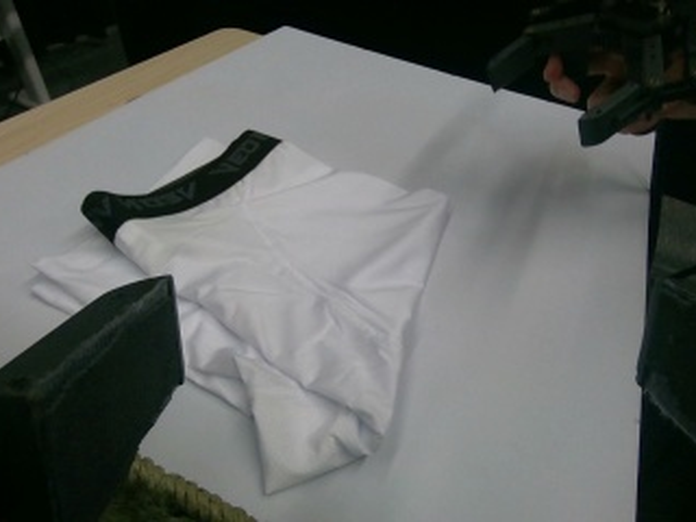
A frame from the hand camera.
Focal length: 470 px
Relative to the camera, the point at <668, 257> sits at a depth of one hundred thirty-one centimetres.
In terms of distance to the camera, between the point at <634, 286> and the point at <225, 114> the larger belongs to the point at <225, 114>.
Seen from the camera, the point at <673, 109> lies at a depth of thirty-five centimetres.
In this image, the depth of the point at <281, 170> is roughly forty centimetres.
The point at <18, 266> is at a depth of thirty-two centimetres.
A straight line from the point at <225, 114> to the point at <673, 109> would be forty centimetres long.
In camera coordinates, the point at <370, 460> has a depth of twenty-five centimetres.
